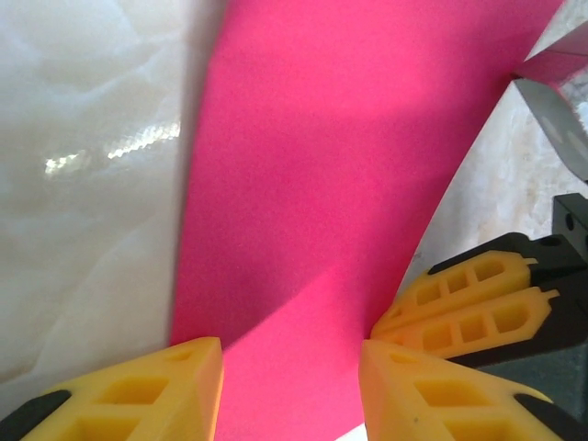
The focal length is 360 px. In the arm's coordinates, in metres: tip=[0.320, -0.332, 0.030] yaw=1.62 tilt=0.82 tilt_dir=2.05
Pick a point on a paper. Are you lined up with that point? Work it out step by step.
Paper: at (340, 156)
Where the gripper would land, going straight down: (255, 337)
Error right in the image ≈ 0.032 m
Error up in the image ≈ 0.053 m
Image right, in the arm's axes = (cos(yaw), sin(yaw)) = (cos(1.62), sin(1.62)) = (-0.049, 0.999)
Image up, in the arm's axes = (-sin(yaw), cos(yaw)) = (-0.999, -0.049)
Move = error right · image right + error up · image up = 0.032 · (-0.049, 0.999) + 0.053 · (-0.999, -0.049) = (-0.055, 0.029) m
New position = tip + move = (0.320, -0.332) + (-0.055, 0.029) = (0.265, -0.303) m
Length of the move = √((-0.055)² + 0.029²) = 0.062 m
Lined up (within 0.02 m)? 0.062 ≥ 0.02, so no
